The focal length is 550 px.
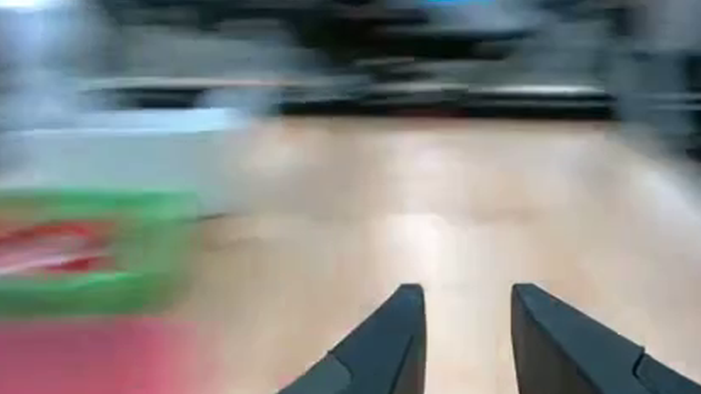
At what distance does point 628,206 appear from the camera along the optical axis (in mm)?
468

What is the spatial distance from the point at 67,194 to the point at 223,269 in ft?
0.450

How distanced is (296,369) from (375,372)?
0.259 metres

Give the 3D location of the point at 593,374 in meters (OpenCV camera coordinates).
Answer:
(0.030, 0.022, 0.065)

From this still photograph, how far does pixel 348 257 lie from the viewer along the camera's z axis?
415 millimetres

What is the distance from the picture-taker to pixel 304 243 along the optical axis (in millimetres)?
436

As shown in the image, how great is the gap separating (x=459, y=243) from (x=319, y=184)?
6.43 inches

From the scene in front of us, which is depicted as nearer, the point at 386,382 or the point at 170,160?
the point at 386,382

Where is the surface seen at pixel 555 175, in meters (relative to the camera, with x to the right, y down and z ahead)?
(0.206, -0.021, 0.531)

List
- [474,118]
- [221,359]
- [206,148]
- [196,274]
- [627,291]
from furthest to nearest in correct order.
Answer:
1. [474,118]
2. [206,148]
3. [196,274]
4. [627,291]
5. [221,359]

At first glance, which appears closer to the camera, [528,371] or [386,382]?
[386,382]

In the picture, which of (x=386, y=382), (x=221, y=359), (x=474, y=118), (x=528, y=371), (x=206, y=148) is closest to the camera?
(x=386, y=382)

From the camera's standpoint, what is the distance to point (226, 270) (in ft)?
1.335

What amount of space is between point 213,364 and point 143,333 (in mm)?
57

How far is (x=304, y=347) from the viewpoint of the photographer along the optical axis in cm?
33.0

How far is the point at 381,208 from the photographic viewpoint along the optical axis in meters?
0.484

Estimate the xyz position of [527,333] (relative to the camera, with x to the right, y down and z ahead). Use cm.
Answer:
(3.0, 2.3, 8.9)

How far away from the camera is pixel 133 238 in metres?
0.426

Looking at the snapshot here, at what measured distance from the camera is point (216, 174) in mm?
490

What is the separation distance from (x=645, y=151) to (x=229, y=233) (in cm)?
44.8

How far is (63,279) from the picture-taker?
0.364 meters
